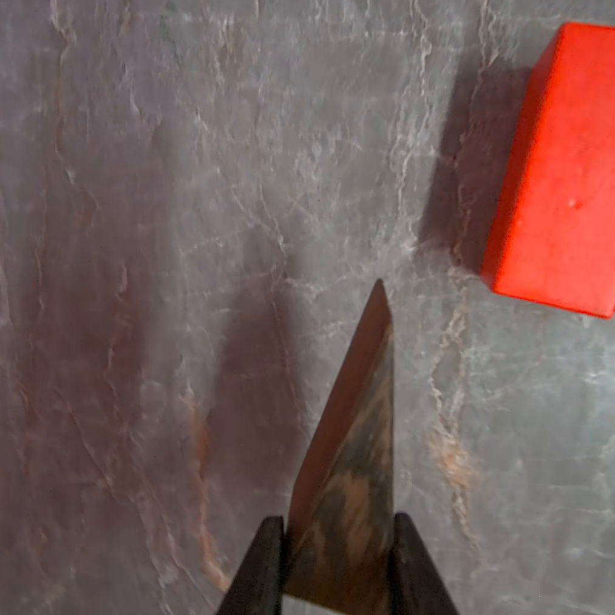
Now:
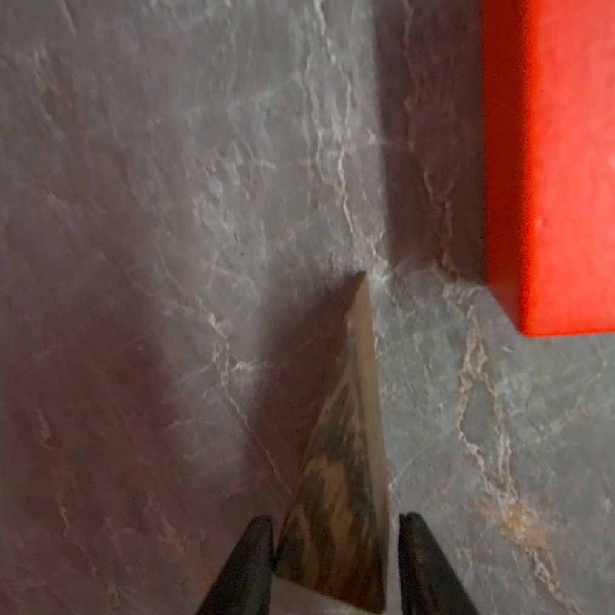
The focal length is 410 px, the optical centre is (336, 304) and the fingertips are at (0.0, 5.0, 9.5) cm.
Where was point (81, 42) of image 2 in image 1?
[259, 24]
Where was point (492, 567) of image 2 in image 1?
[424, 491]
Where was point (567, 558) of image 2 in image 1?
[480, 500]
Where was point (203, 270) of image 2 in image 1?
[287, 203]
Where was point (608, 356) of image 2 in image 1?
[547, 352]
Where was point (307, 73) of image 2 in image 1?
[403, 96]
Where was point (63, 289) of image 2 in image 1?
[180, 184]
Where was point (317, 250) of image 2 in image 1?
[371, 214]
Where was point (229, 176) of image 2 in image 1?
[328, 145]
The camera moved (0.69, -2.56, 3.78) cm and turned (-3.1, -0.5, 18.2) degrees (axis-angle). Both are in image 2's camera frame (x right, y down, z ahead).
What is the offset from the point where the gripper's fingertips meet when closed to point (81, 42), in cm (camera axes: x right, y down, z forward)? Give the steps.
In image 1: (259, 24)
Lens distortion: small, but non-square pixels can throw off triangulation
Depth by eye: about 9.3 cm
Right of the camera: about -5.8 cm
Down from the camera: about -5.6 cm
From the fingertips = (right, down, depth) - fingertips = (-5.8, -5.6, 9.3) - (0.0, 5.0, 9.5) = (-5.8, -10.6, -0.2) cm
Between the fingers? no
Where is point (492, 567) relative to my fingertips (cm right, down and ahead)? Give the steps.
In image 1: (424, 491)
Lens distortion: small
Without the rotation = (424, 491) rotated by (3.1, 0.5, -18.2) degrees = (475, 429)
Shift in y = 429 - 567 = -138 px
Pixels from centre = 429 - 304 = 125 px
Depth = (focal length * move down - pixels from centre * move ahead) / shift = (410 * (-2.56) - 125 * 3.78) / (-138) = (-1049.6 - 472.5) / (-138) = -1522.1 / (-138) = 11.0 cm
Right of the camera: about 4.2 cm
Down from the camera: about 6.6 cm
From the fingertips = (right, down, depth) - fingertips = (4.2, 6.6, 11.0) - (0.0, 5.0, 9.5) = (4.2, 1.6, 1.5) cm
Between the fingers? no
